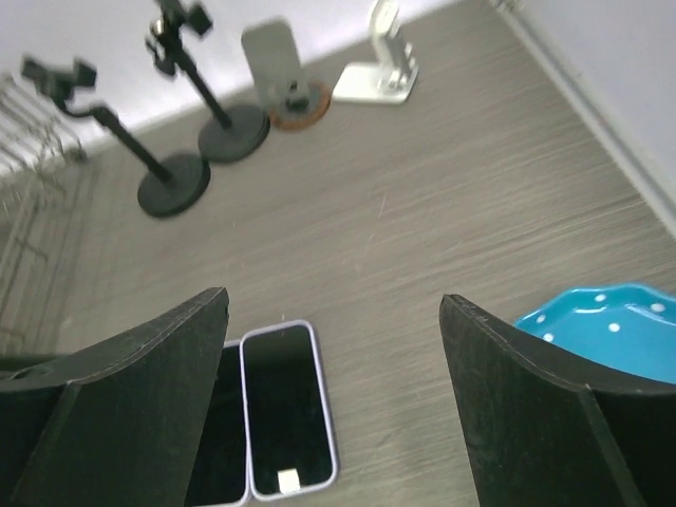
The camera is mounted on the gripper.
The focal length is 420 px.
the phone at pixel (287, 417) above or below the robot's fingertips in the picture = Below
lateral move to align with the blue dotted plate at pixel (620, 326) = Right: 228 millimetres
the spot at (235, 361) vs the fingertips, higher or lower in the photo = Lower
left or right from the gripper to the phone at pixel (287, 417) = Left
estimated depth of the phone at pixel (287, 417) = 372 millimetres
